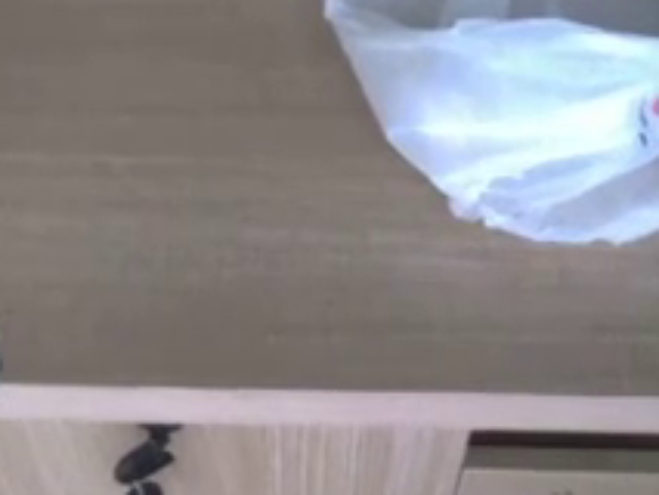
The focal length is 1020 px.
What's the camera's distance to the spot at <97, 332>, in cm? 43.5 cm
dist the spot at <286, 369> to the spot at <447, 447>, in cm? 10.8 cm
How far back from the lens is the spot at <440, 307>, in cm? 45.0 cm
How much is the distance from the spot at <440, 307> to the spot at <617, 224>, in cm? 8.2 cm
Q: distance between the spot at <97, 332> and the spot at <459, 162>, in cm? 17.4 cm
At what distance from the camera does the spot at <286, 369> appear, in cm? 42.6 cm
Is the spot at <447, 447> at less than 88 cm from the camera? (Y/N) Y
